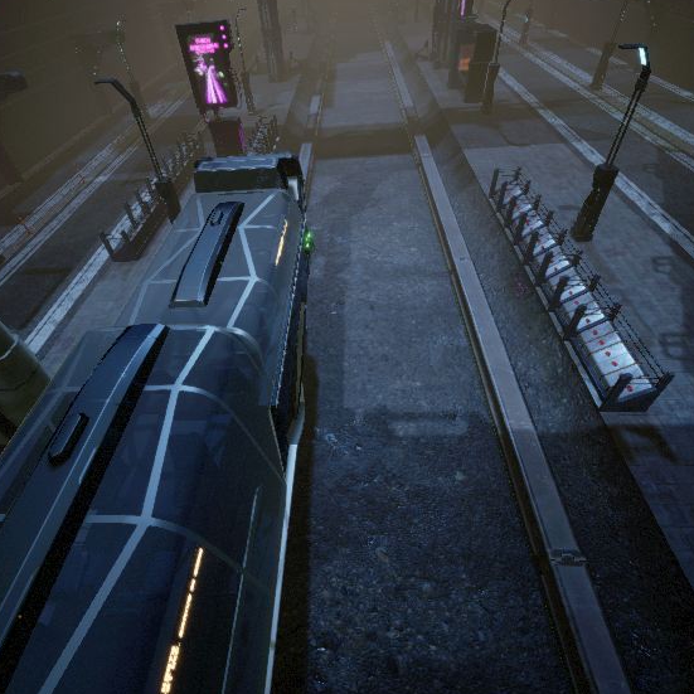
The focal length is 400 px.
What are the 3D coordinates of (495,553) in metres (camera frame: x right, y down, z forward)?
(3.09, 4.33, 8.64)

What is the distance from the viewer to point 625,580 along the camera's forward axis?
7972mm

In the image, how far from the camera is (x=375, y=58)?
42319 millimetres

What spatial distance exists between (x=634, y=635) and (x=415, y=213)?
16.2m

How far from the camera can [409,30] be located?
46.3 metres

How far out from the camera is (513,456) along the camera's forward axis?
32.6 feet

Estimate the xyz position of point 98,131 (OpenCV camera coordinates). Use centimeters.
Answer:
(-1725, -1492, 2702)

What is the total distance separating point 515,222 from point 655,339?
246 inches

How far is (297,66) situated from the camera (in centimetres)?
3629

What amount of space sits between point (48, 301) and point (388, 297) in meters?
12.0

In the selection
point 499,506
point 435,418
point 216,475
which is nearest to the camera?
point 216,475

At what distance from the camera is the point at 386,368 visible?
12.3 metres

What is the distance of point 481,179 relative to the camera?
1857 centimetres

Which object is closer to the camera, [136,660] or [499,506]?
[136,660]

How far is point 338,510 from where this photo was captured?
30.7ft

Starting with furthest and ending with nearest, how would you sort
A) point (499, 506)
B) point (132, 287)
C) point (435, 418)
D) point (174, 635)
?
point (132, 287), point (435, 418), point (499, 506), point (174, 635)

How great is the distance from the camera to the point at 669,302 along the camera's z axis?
12.2m

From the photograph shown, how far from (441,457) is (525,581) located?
2.99m

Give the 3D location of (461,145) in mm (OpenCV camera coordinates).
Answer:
(5968, -10606, 21505)

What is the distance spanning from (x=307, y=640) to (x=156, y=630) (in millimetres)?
5167

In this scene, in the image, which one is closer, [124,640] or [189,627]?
[124,640]

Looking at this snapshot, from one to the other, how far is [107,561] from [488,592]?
22.9 feet

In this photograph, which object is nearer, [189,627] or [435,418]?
[189,627]
